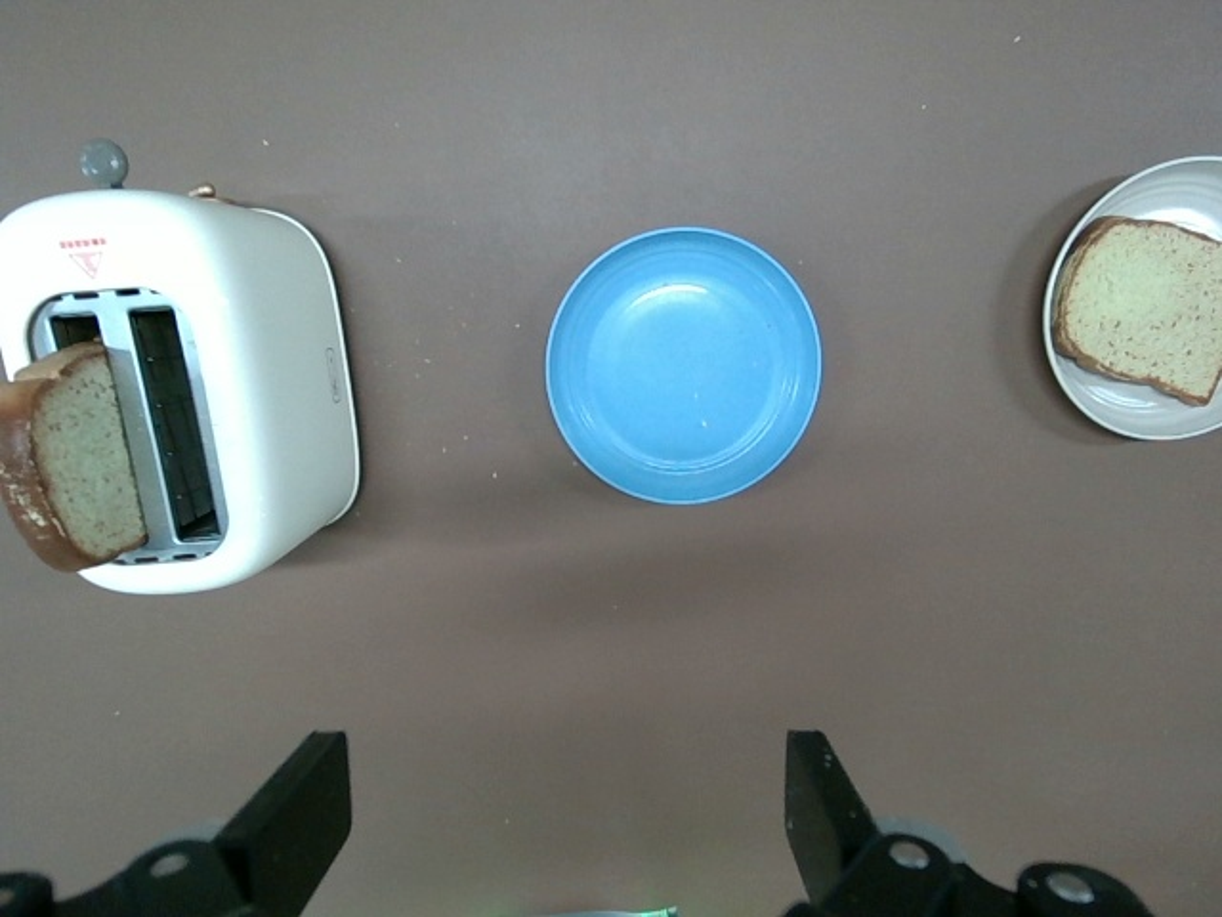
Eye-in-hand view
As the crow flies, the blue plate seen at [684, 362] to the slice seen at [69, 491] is 37.8 centimetres.
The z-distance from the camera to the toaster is 38.4 centimetres.
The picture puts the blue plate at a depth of 54.6 centimetres.
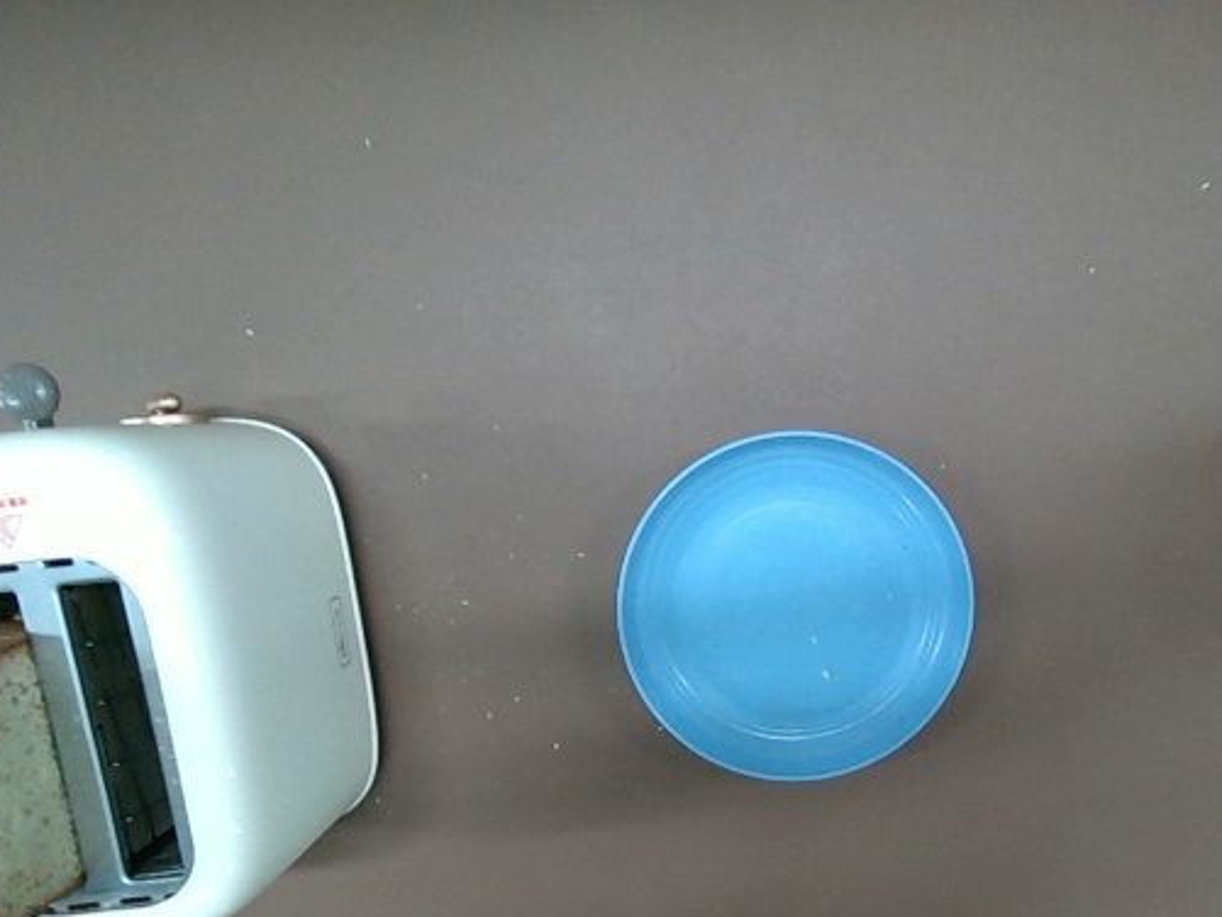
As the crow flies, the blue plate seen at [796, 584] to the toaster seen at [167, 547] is 30.7 centimetres.
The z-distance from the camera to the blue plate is 53.8 centimetres.
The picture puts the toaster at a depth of 37.6 centimetres.
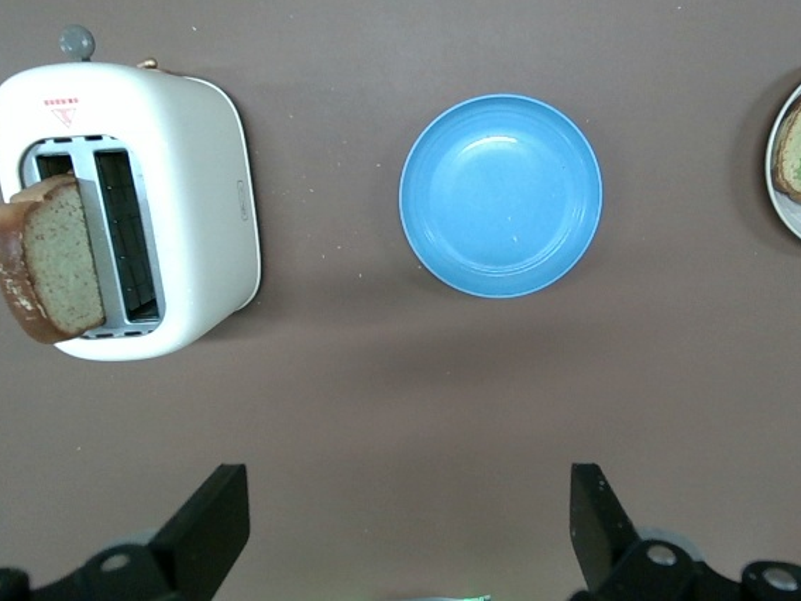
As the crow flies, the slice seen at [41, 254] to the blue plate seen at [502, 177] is 38.1 centimetres.
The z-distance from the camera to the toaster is 38.5 centimetres.
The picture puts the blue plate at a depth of 54.4 centimetres.
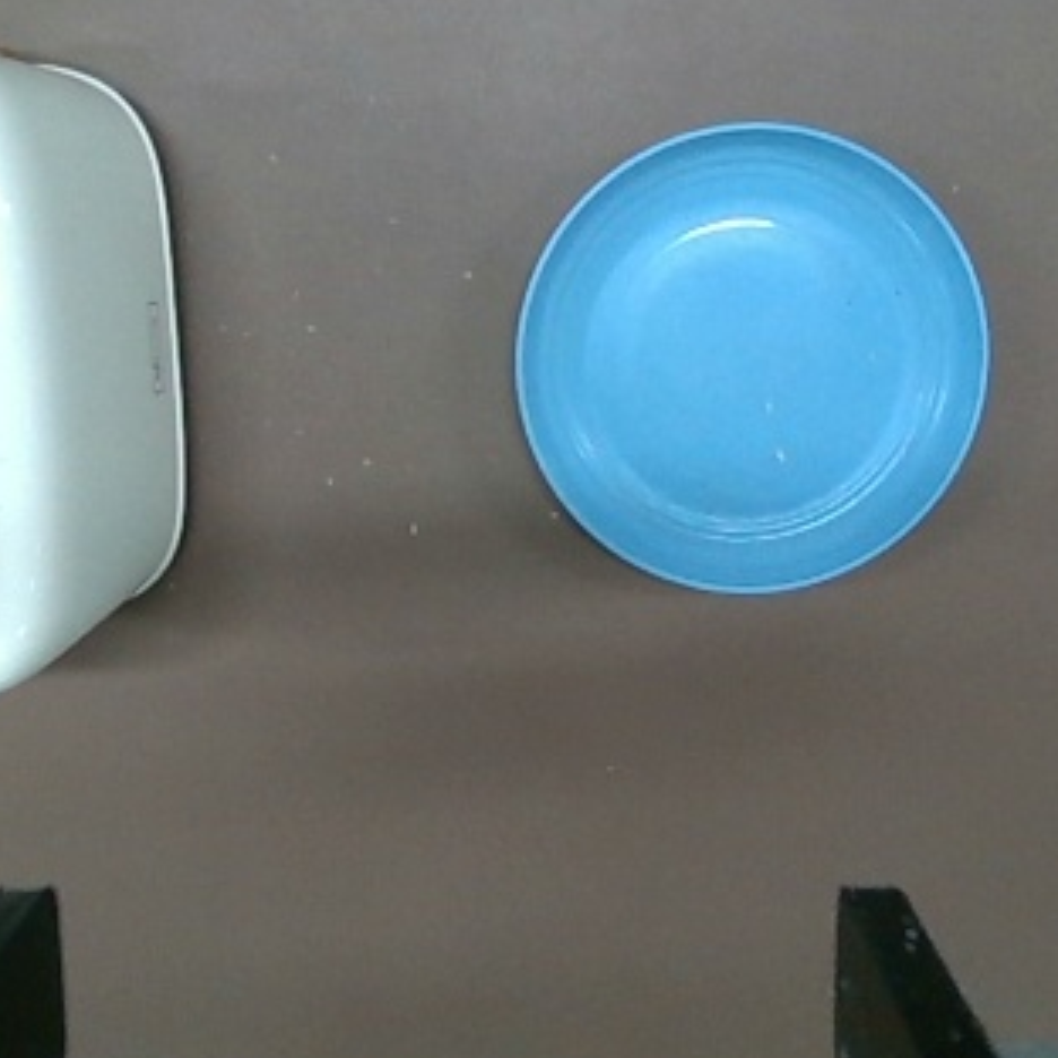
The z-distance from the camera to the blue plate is 56.2 centimetres.
